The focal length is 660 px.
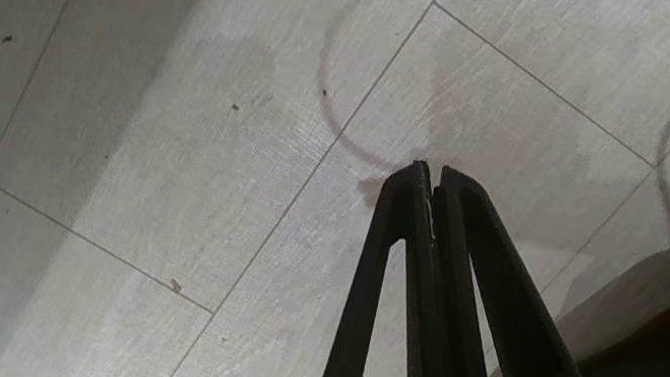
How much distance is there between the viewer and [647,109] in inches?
17.39

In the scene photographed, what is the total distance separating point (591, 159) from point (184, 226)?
29.9 cm

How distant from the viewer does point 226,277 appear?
511 mm

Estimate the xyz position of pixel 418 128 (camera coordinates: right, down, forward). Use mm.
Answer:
(58, -42, 458)

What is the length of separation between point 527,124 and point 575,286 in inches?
5.35

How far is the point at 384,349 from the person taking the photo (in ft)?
1.727

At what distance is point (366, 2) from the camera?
43.1 centimetres

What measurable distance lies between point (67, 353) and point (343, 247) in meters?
0.249

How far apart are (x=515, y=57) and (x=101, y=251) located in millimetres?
335

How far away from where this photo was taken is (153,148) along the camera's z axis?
1.567 ft

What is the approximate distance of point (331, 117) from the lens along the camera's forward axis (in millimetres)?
460

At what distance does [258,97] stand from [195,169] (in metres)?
0.072

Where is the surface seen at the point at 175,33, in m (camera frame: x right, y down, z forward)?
(-0.104, -0.102, 0.447)

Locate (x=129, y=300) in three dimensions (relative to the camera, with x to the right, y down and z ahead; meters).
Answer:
(-0.161, 0.088, 0.525)

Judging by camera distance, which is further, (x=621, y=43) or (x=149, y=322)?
(x=149, y=322)

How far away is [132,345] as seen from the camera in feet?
1.770

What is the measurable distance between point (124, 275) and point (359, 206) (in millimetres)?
191

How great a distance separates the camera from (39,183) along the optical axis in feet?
1.622

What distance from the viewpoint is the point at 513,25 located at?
430mm
